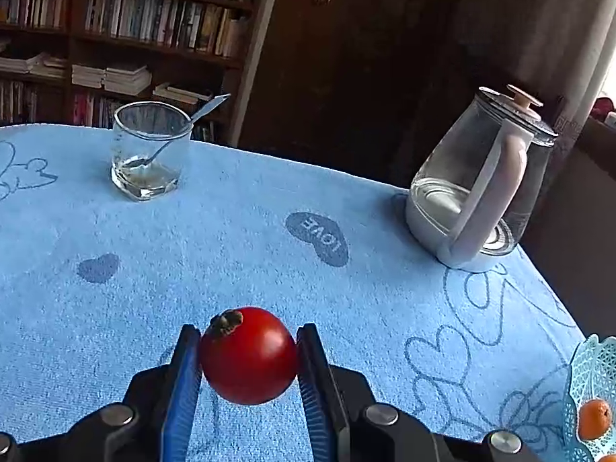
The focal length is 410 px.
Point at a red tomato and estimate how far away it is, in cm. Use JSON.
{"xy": [247, 352], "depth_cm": 11.2}
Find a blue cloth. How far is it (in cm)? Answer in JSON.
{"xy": [4, 292], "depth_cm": 25.2}
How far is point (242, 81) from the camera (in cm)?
179.7
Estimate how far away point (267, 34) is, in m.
1.766
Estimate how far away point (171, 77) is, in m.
1.835
